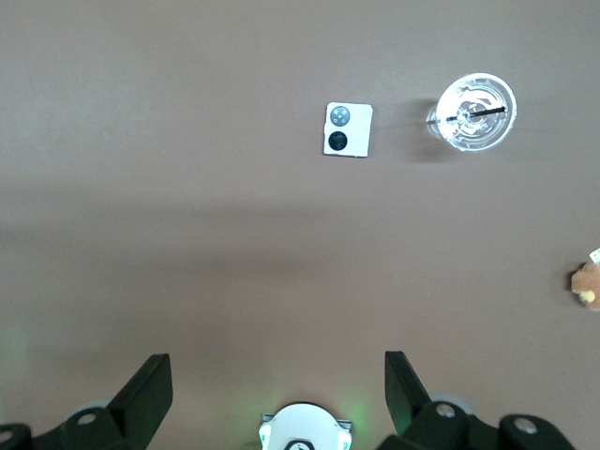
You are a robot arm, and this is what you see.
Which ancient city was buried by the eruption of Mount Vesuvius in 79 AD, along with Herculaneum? Pompeii
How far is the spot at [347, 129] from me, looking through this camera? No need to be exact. 613 millimeters
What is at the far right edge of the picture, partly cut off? A small brown plush-like item
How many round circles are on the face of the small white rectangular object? There are two circles on it.
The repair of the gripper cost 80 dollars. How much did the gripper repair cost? 80 dollars
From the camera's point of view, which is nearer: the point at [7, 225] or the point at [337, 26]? the point at [337, 26]
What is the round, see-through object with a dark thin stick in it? It looks like a clear cup or glass.
